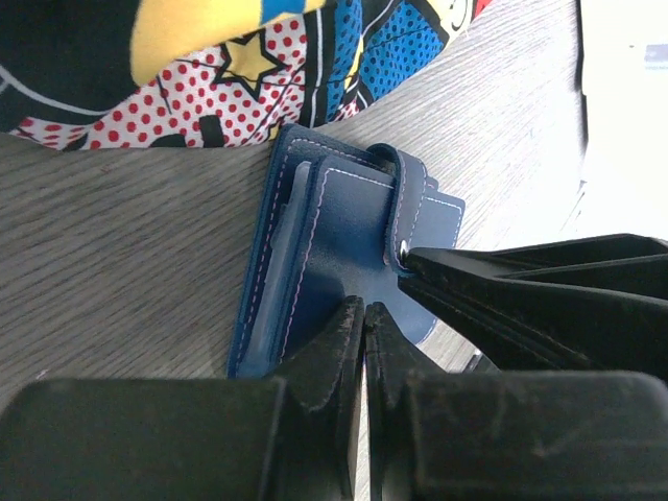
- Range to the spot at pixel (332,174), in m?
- 0.122 m
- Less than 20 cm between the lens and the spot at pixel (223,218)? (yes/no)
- Yes
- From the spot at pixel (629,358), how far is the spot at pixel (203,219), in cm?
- 10.1 cm
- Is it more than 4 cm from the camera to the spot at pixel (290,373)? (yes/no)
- Yes
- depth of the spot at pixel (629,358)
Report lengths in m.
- 0.087 m
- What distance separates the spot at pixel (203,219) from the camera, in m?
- 0.114 m
